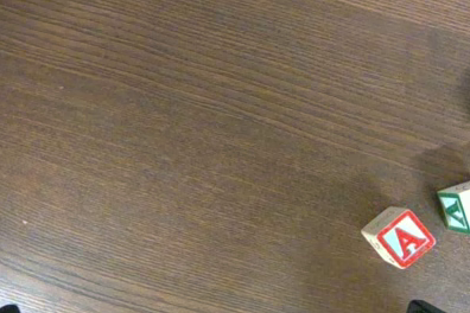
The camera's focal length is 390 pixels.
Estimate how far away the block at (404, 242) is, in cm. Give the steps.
True size: about 3.7 cm
Opposite edges: (380, 215), (418, 259)
Apparent size = sqrt((418 - 380)^2 + (259 - 215)^2) = 58 px
Depth = focal length * true size / apparent size = 390 * 3.7 / 58 = 24.9 cm
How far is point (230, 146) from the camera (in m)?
0.290
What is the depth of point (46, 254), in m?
0.298
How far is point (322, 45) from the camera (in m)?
0.286
